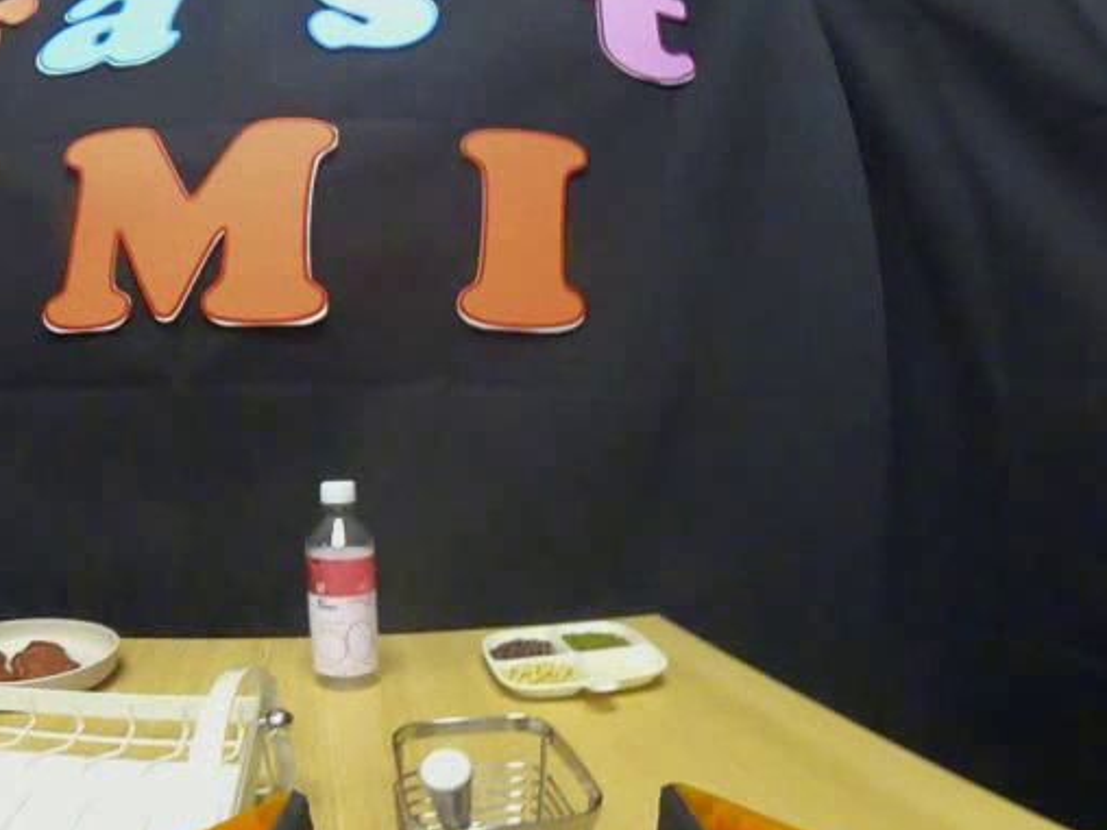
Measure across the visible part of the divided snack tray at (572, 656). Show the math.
Real size: about 15.8 cm
Opposite edges: (486, 667), (662, 653)
Apparent size = sqrt((662 - 486)^2 + (667 - 653)^2) = 177 px
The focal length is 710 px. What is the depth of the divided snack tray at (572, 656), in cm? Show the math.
Depth = focal length * real size / apparent size = 710 * 15.8 / 177 = 63.4 cm
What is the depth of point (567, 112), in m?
0.789
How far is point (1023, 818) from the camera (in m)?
0.272
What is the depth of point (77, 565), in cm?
76.0
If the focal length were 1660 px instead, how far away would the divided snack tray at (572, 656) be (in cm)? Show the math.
Depth = focal length * real size / apparent size = 1660 * 15.8 / 177 = 148.2 cm
